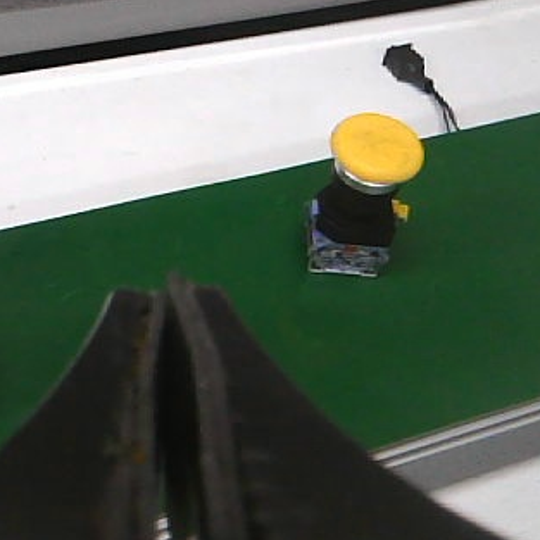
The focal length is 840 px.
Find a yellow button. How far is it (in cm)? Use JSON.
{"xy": [375, 145], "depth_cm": 33.9}
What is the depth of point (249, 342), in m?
0.101
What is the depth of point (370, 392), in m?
0.349
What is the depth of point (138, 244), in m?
0.395
